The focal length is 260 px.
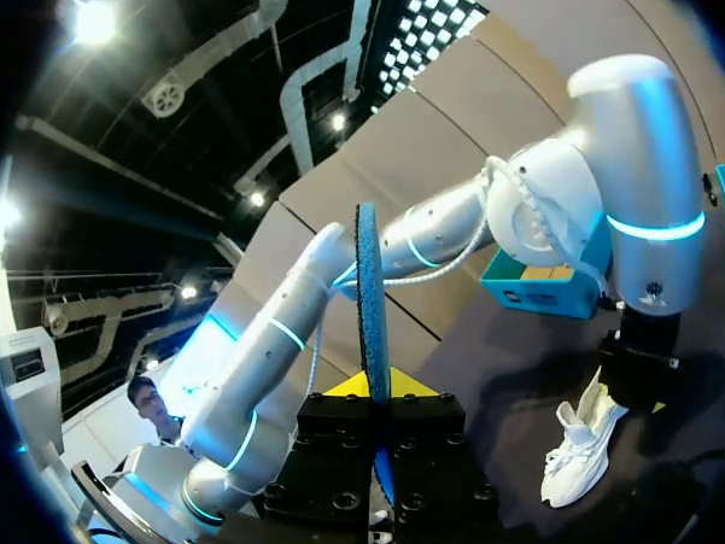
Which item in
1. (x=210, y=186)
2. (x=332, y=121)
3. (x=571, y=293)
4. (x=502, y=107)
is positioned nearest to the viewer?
(x=571, y=293)

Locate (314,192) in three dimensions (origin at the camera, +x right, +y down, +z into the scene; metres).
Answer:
(-0.350, -0.567, 1.734)

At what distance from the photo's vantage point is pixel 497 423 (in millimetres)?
460

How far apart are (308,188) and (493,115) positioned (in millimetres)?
1621

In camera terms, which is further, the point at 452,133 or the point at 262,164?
the point at 262,164

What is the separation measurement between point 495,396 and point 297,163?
5881mm

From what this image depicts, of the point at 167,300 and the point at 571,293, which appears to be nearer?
the point at 571,293

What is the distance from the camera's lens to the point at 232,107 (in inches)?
130.93

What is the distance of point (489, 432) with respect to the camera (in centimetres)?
46.1

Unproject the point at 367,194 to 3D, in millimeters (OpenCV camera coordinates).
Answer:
(31, -580, 1852)

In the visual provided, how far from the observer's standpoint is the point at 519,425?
0.405 m

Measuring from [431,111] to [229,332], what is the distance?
2.439 metres

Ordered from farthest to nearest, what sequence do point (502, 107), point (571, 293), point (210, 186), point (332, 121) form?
point (332, 121) > point (210, 186) > point (502, 107) > point (571, 293)

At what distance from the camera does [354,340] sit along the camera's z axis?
189.8 centimetres

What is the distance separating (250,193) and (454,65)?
5206mm

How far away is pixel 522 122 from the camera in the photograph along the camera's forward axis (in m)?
1.545

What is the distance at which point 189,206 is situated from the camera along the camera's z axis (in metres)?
4.465

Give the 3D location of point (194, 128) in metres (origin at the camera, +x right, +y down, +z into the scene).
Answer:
(-2.848, -2.374, 3.046)

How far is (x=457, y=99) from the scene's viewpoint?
1.626 m

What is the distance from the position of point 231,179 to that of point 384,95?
3.827 m

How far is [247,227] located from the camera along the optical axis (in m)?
5.608

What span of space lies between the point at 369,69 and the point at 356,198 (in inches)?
180.99
